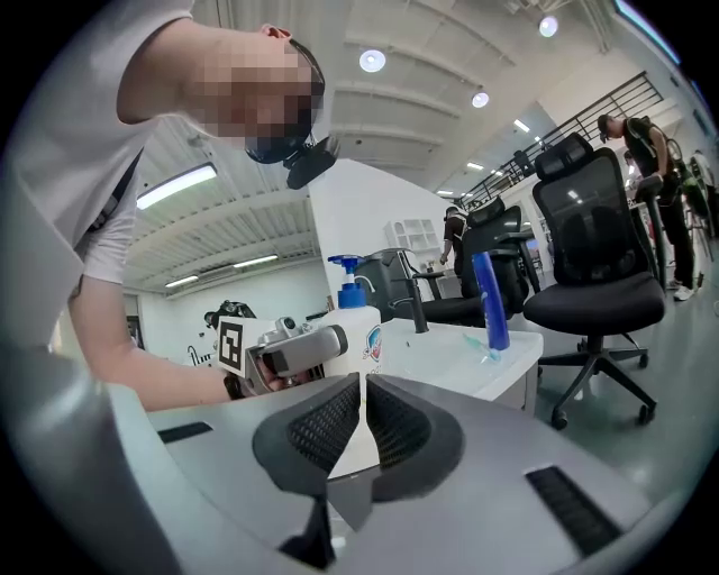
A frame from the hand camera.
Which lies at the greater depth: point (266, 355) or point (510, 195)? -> It would be point (510, 195).
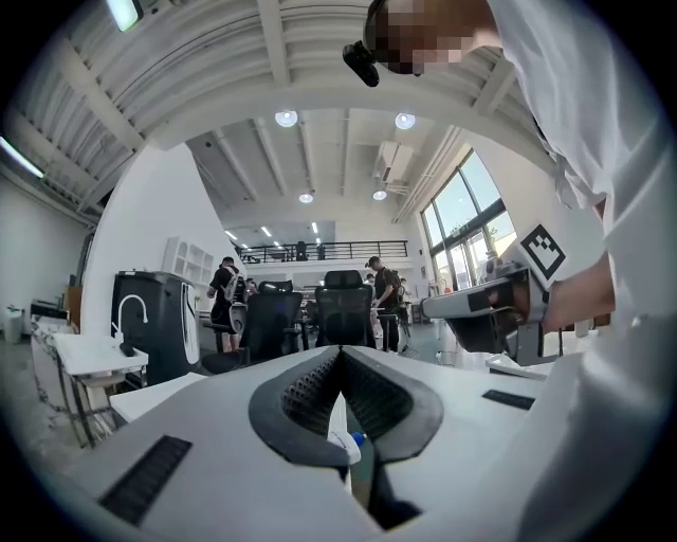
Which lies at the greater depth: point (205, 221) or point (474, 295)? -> It would be point (205, 221).
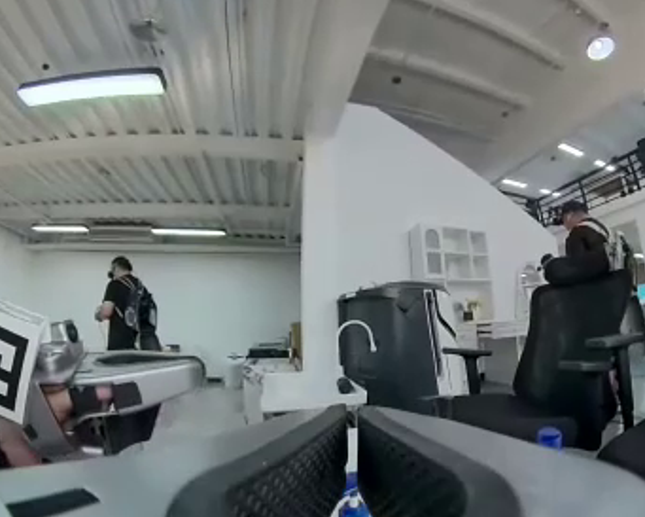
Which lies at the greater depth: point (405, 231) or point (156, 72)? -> It would be point (405, 231).
